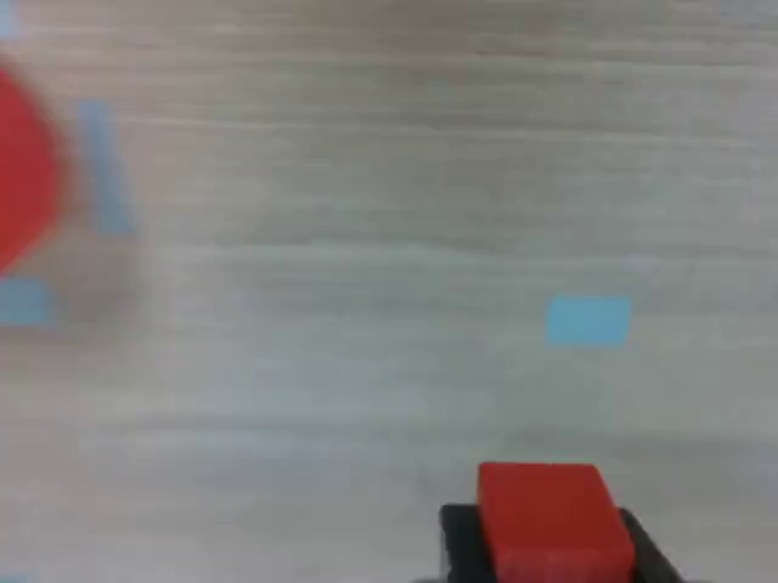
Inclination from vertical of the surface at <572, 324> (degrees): 90
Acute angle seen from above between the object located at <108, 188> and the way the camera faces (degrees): 3
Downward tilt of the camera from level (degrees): 60
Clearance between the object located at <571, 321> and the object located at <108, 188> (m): 0.141
